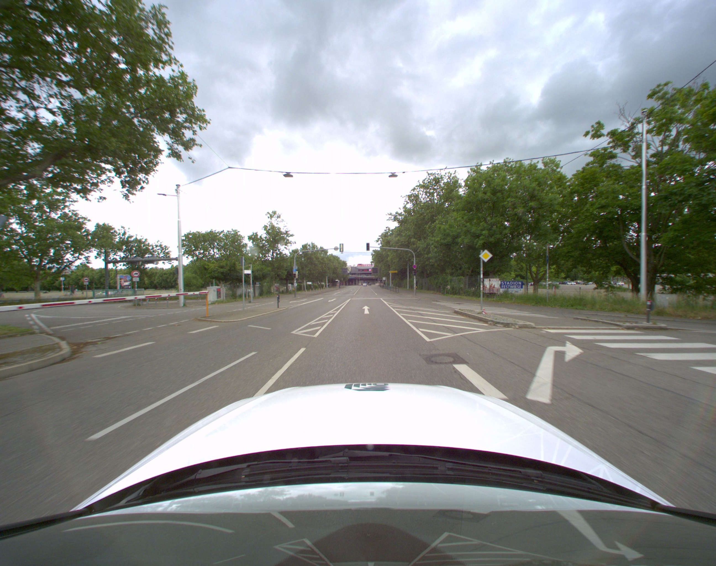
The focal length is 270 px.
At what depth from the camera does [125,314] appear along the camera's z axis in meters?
16.7

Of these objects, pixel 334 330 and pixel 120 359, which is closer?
pixel 120 359

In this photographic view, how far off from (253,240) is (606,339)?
35.5 m

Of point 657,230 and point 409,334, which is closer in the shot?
point 409,334

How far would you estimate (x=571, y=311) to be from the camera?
15.8 metres

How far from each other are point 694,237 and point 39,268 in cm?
5573

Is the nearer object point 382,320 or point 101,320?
point 382,320

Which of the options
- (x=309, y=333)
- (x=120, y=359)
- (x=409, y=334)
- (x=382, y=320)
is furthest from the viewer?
(x=382, y=320)

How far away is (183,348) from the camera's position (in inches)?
269

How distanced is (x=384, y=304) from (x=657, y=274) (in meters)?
22.2

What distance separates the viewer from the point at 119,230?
39.0 metres

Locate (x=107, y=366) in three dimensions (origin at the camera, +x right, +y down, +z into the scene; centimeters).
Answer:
(-519, 170, 545)

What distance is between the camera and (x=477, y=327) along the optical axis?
9.39 m

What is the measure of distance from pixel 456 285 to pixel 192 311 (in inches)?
1005

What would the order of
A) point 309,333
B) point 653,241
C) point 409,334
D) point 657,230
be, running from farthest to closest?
1. point 657,230
2. point 653,241
3. point 309,333
4. point 409,334

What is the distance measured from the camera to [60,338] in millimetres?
8951

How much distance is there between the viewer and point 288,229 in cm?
3573

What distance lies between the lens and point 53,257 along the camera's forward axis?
94.8 ft

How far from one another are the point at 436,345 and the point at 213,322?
9686 mm

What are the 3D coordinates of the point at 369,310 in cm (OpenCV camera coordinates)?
(37, 167, 1580)

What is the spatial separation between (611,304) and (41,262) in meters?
59.5

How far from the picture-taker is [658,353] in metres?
6.02

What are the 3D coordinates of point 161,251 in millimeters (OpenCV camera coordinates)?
(-32044, -4652, 42583)
